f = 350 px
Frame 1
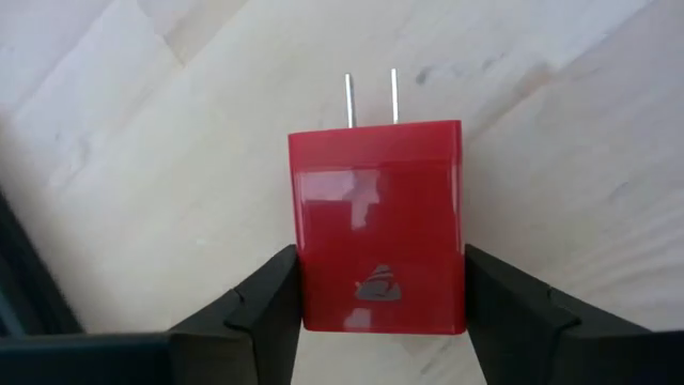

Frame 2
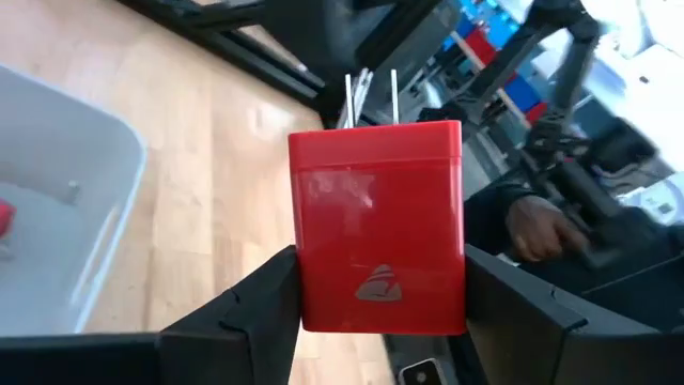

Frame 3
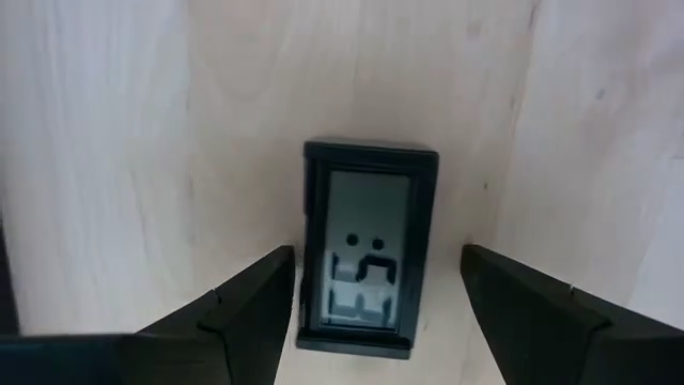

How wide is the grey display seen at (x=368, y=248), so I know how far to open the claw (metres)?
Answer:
approx. 0.034 m
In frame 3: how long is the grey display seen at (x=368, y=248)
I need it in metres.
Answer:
approx. 0.063 m
